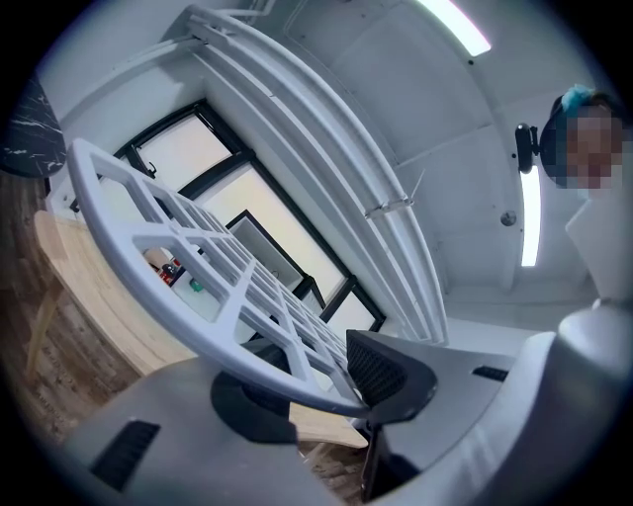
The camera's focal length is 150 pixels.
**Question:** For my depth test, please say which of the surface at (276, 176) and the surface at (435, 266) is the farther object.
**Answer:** the surface at (435, 266)

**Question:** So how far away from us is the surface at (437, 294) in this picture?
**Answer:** about 1.27 m

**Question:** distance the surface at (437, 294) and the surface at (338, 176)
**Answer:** about 1.50 m

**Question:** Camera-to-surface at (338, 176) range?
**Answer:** about 1.13 m

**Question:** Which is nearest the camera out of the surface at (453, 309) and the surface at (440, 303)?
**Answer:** the surface at (440, 303)

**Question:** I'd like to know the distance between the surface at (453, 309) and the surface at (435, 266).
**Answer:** about 0.98 m

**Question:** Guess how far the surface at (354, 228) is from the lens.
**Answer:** about 1.39 m

